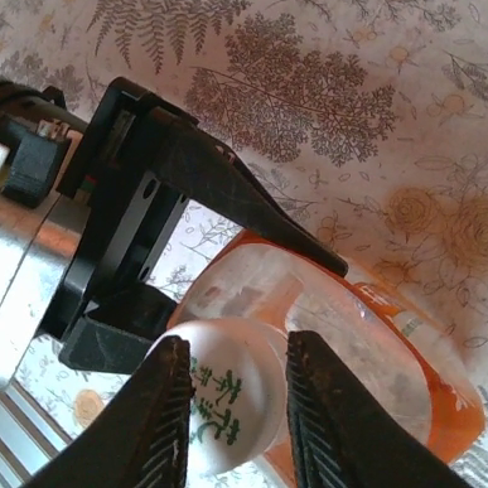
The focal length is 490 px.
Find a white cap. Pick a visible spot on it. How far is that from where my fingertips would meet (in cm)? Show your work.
Where the fingertips would meet: at (239, 357), depth ≈ 9.6 cm
White cap: at (230, 402), depth ≈ 9.5 cm
Forward = object depth - fingertip depth = 9.5 - 9.6 = -0.1 cm
Right of the fingertips ≈ -0.2 cm
Down from the fingertips ≈ 0.9 cm
Straight-line distance = √(forward² + right² + down²) = √((-0.1)² + (-0.2)² + 0.9²) = 0.9 cm
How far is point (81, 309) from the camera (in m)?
0.172
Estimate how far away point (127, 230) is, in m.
0.173
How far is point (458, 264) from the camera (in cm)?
26.8
